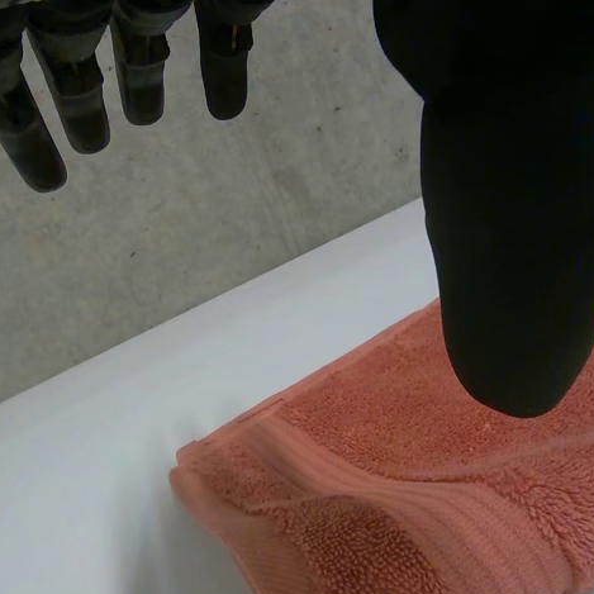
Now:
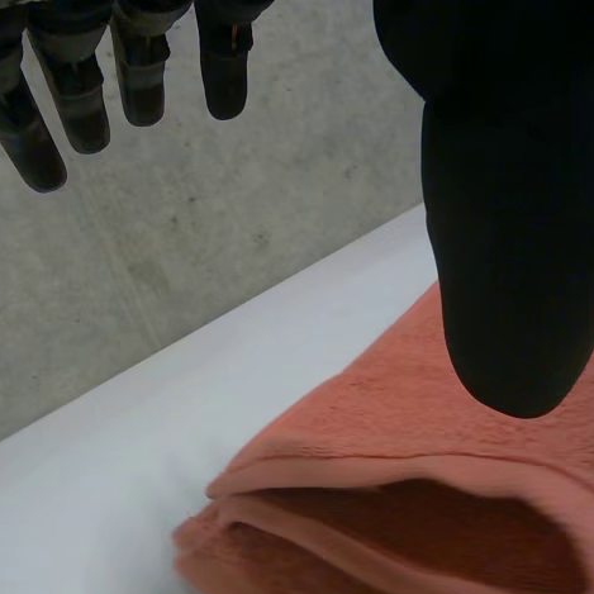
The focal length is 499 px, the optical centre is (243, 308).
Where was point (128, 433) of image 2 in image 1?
[285, 317]
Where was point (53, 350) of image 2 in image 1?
[202, 248]
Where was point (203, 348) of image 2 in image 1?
[345, 253]
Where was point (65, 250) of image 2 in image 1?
[216, 153]
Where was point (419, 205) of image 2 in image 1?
hidden
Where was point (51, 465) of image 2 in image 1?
[213, 340]
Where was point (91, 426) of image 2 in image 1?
[244, 313]
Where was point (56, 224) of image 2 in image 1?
[209, 128]
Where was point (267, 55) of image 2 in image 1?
out of view
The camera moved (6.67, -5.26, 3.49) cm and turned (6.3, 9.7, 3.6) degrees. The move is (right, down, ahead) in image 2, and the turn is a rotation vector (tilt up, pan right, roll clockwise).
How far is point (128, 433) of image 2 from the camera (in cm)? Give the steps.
In image 1: (285, 317)
Lens distortion: small
With the camera's turn undone = (285, 317) rotated by (-6.3, -9.7, -3.6) degrees = (203, 372)
Parallax in x = 203 − 128 = 75 px
Pixels from centre = 203 − 243 = -40 px
Depth = (focal length × move right − pixels from centre × move ahead) / parallax = (499 × 6.67 − (-40) × 3.49) / 75 = (3328.33 − (-139.6)) / 75 = 3467.93 / 75 = 46.2 cm
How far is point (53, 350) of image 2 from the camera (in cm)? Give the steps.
In image 1: (202, 248)
Lens distortion: small
With the camera's turn undone = (202, 248) rotated by (-6.3, -9.7, -3.6) degrees = (113, 308)
Parallax in x = 113 − 53 = 60 px
Pixels from centre = 113 − 243 = -130 px
Depth = (focal length × move right − pixels from centre × move ahead) / parallax = (499 × 6.67 − (-130) × 3.49) / 60 = (3328.33 − (-453.7)) / 60 = 3782.03 / 60 = 63.0 cm
